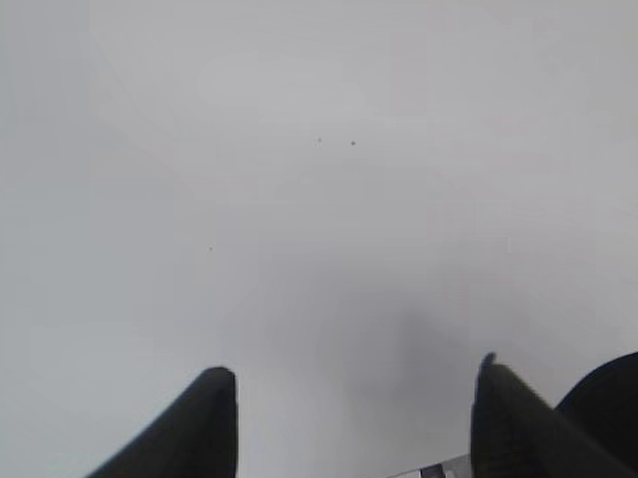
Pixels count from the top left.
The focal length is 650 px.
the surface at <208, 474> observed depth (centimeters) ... 9.9
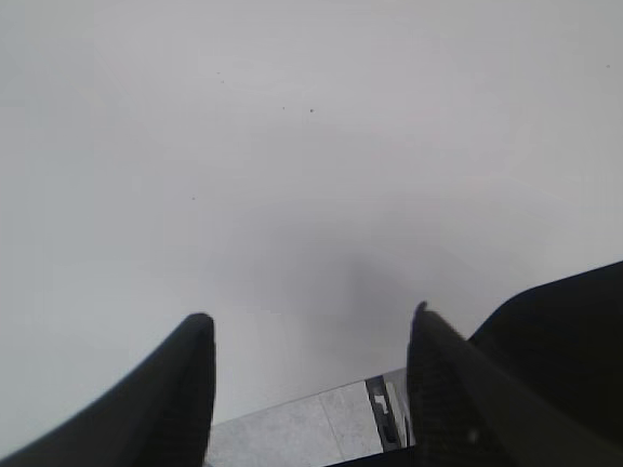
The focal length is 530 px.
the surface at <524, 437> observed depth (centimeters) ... 7.4
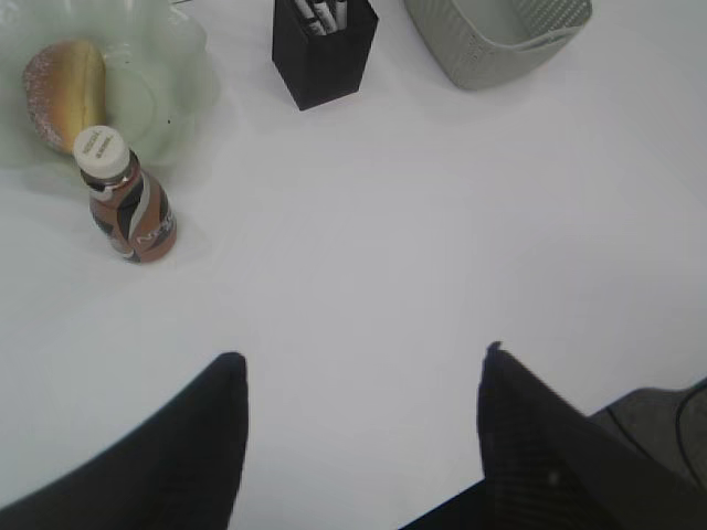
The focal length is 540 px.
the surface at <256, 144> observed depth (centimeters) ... 55.4
